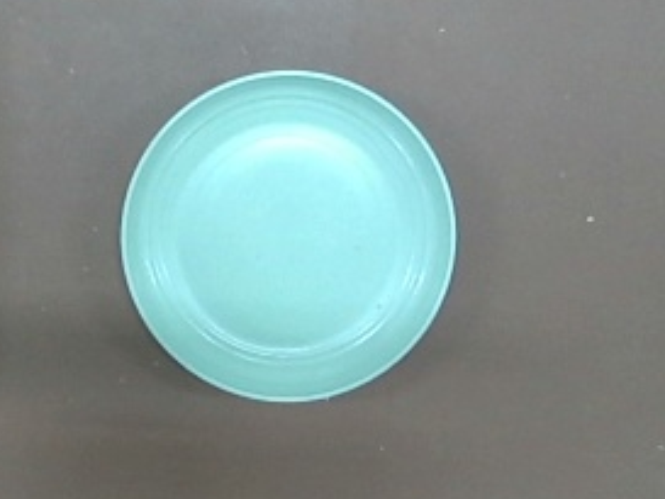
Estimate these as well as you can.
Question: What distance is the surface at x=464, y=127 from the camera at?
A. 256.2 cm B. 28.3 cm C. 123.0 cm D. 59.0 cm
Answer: D. 59.0 cm

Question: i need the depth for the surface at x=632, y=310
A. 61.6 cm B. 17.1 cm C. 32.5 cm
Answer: A. 61.6 cm

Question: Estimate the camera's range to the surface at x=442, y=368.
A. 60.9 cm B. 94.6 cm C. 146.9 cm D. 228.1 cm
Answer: A. 60.9 cm

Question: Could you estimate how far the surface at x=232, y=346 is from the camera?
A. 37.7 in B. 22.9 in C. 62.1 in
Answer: B. 22.9 in

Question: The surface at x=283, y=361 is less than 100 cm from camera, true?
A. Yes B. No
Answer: A. Yes

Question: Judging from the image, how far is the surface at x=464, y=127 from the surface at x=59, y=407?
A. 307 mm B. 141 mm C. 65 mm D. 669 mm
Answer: A. 307 mm

